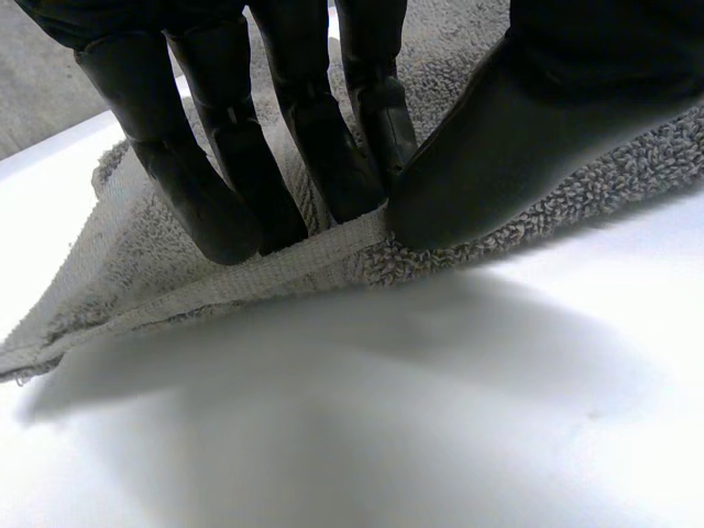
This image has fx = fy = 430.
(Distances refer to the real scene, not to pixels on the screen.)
- What's the length of the vector from the spot at pixel (54, 119) to the spot at pixel (21, 54)?
- 7.8 cm.
- What is the depth value of the spot at pixel (21, 54)?
- 52.9 cm.
- Guess how far the spot at pixel (54, 119) is from the lens.
- 56.5 cm.
